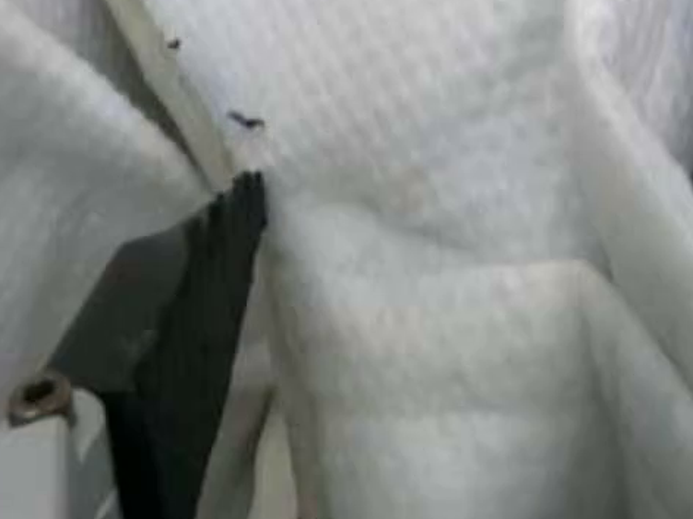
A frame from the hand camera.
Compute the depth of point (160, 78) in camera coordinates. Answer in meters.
0.141 metres
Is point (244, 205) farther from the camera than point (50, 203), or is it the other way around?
Point (50, 203)
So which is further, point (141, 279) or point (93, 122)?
Point (93, 122)
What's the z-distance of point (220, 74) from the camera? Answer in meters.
0.135 metres
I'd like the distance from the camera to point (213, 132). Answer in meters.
0.136 metres
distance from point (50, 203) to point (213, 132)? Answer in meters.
0.032 metres
